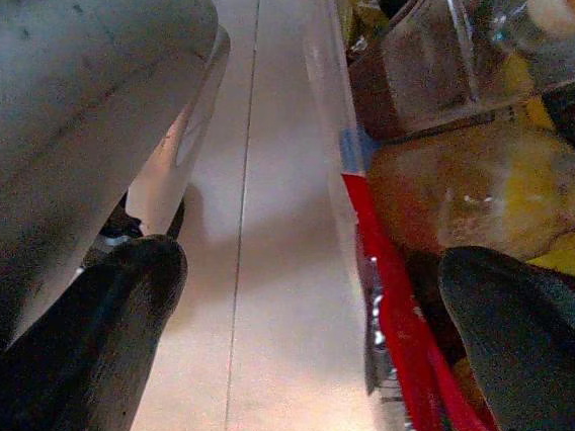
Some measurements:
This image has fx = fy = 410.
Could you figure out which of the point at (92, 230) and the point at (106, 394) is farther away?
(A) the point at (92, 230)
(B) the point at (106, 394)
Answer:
(A) the point at (92, 230)
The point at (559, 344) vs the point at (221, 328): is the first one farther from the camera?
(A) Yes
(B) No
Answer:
(B) No
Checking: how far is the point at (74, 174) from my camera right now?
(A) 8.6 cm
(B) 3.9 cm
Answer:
(A) 8.6 cm
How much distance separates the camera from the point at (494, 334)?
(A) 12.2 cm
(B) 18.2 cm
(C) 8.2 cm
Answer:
(C) 8.2 cm
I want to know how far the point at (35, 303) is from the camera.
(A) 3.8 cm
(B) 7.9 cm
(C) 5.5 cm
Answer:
(B) 7.9 cm
